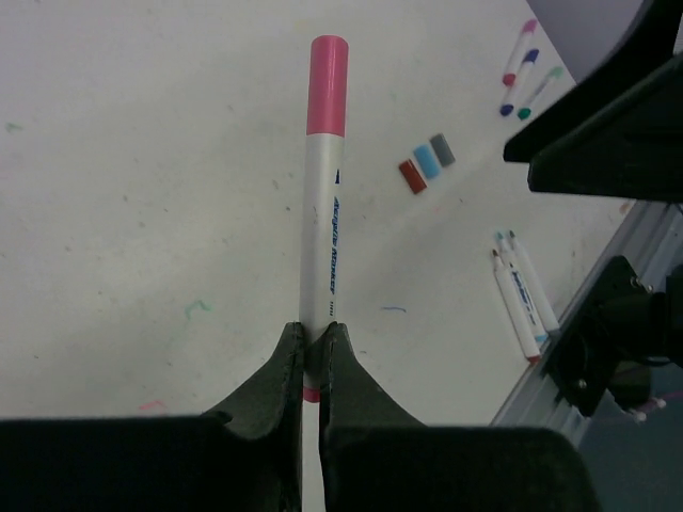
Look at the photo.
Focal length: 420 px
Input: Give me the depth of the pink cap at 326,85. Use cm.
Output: about 12.7 cm
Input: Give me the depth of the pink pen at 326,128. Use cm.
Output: about 12.9 cm
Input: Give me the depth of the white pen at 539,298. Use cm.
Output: about 40.9 cm
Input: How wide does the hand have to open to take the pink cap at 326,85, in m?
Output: about 0.011 m
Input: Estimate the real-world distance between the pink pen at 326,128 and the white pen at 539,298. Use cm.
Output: about 35.0 cm
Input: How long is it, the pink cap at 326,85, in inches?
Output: about 1.1 in
